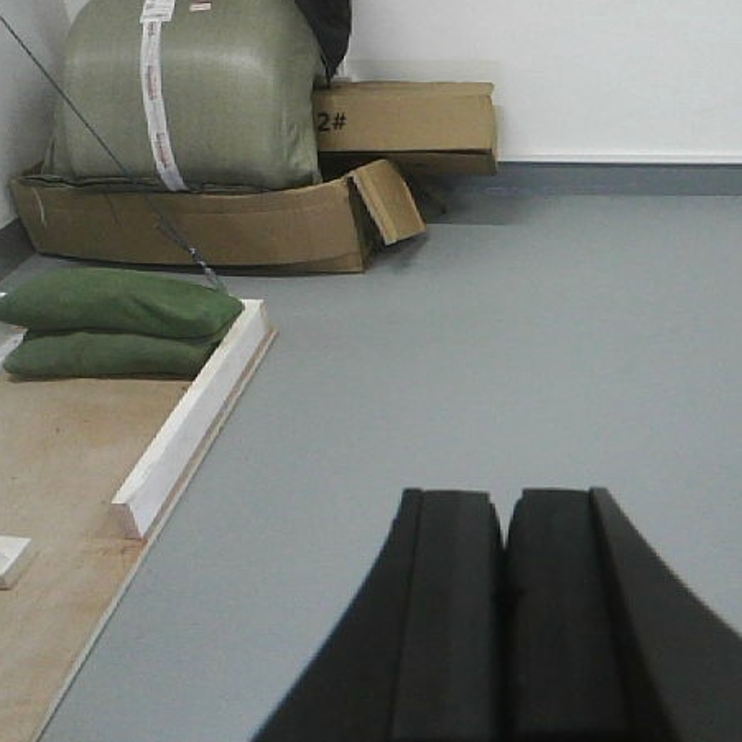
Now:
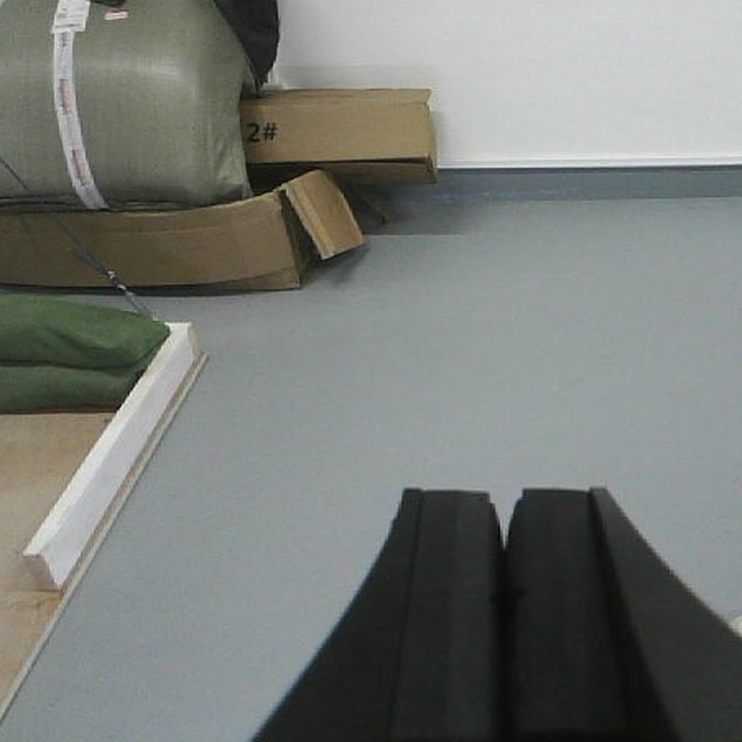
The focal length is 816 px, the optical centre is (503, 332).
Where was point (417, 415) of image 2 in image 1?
[474, 394]
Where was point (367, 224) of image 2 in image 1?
[428, 213]
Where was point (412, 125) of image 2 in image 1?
[474, 118]
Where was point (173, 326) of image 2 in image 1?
[246, 302]
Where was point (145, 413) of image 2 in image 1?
[220, 382]
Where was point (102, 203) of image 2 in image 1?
[182, 185]
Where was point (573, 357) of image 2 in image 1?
[626, 345]
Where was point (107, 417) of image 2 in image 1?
[185, 384]
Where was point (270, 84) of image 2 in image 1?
[340, 76]
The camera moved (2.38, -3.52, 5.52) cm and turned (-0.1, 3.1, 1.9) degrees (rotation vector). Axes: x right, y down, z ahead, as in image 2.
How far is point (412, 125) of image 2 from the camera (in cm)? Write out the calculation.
Match in image 1: (474, 118)
Lens distortion: small
Without the rotation = (474, 118) rotated by (0.1, -3.1, -1.9) degrees = (423, 118)
Shift in x = 423 - 412 = 11 px
Pixels from centre = 423 - 503 = -80 px
Depth = (focal length × move right - pixels from centre × move ahead) / shift = (816 × 2.38 - (-80) × 5.52) / 11 = (1942.08 - (-441.6)) / 11 = 2383.68 / 11 = 216.7 cm
